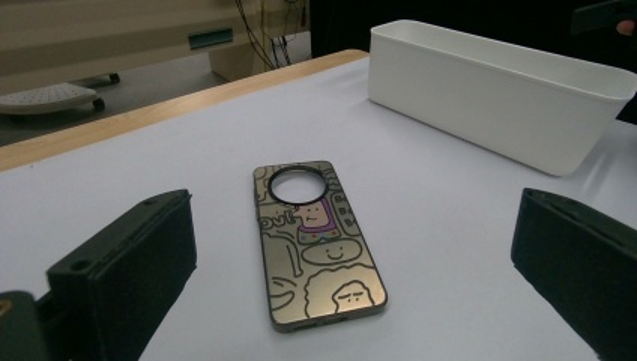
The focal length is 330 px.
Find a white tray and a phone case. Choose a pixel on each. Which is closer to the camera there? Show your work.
White tray: at (529, 101), depth ≈ 31.9 cm
Phone case: at (326, 289), depth ≈ 21.7 cm
Compare the depths: 21.7 < 31.9
Answer: phone case
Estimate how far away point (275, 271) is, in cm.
22.7
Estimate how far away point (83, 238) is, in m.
0.256
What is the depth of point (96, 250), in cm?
5.9
